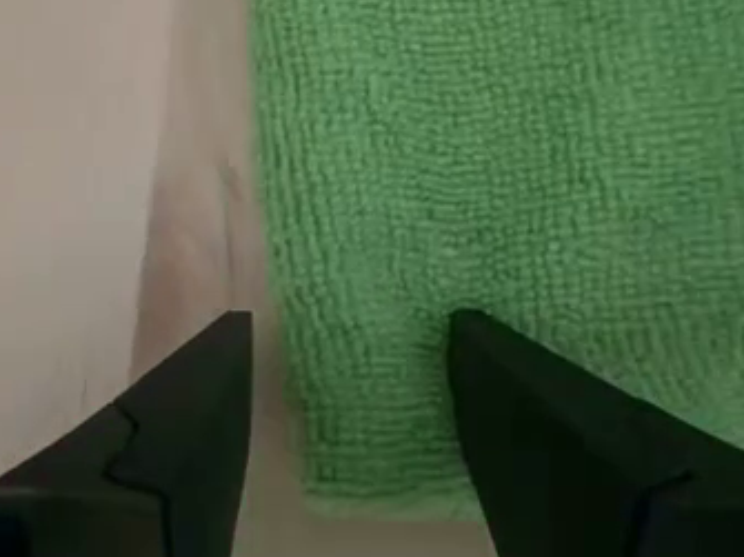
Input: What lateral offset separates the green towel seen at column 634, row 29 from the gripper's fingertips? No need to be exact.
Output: right by 45 mm
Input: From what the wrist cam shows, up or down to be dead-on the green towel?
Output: up
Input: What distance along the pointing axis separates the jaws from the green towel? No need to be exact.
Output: 25 mm
